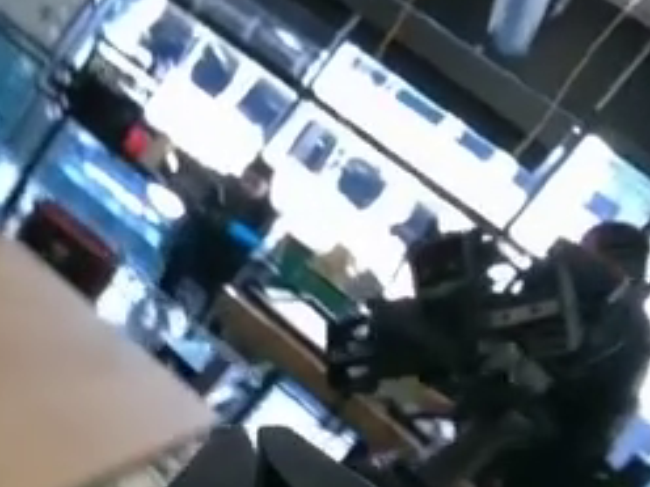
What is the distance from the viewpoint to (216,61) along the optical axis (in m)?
3.94

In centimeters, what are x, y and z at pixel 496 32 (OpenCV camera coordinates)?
(72.8, -92.0, 402.5)

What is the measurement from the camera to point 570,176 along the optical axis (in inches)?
162.30

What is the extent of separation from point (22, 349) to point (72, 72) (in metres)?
3.57

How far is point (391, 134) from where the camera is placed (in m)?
4.03

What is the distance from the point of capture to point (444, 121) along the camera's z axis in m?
4.04

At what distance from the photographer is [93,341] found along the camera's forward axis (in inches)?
18.71

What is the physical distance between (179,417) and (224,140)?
3558mm

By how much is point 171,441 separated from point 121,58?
370.8 cm

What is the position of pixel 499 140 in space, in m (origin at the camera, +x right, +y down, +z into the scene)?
(0.760, -0.457, 4.089)

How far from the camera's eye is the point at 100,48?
3858 millimetres

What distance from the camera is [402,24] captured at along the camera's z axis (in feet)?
13.28

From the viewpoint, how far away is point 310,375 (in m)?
2.20

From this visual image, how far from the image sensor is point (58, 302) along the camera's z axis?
1.621ft

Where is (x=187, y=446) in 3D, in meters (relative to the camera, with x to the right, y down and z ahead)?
(-0.075, 0.110, 0.448)
